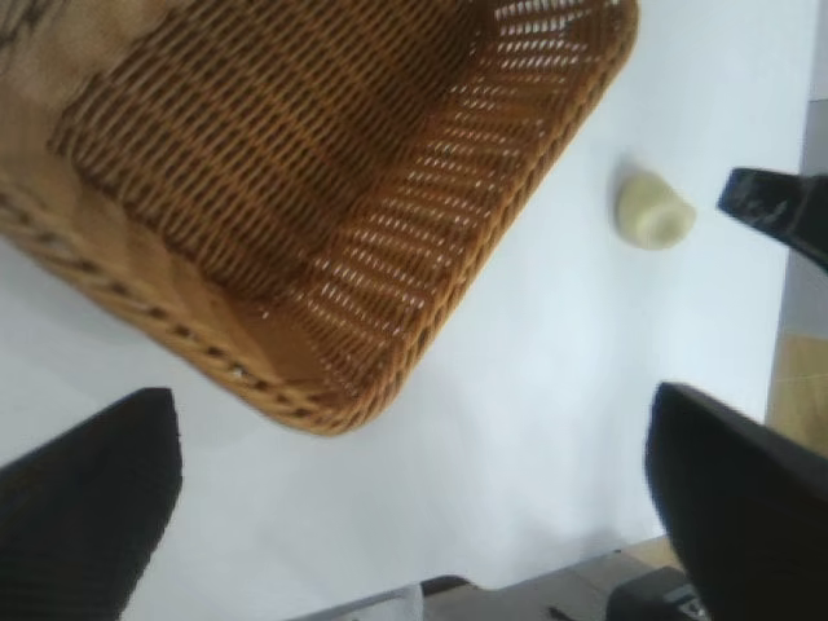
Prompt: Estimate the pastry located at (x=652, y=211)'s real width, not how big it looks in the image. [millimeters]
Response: 58 millimeters

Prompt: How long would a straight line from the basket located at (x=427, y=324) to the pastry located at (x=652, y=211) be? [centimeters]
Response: 27.9 centimeters

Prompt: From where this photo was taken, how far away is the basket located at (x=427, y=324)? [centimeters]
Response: 27.9 centimeters

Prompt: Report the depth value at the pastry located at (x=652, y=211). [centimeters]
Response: 49.0 centimeters

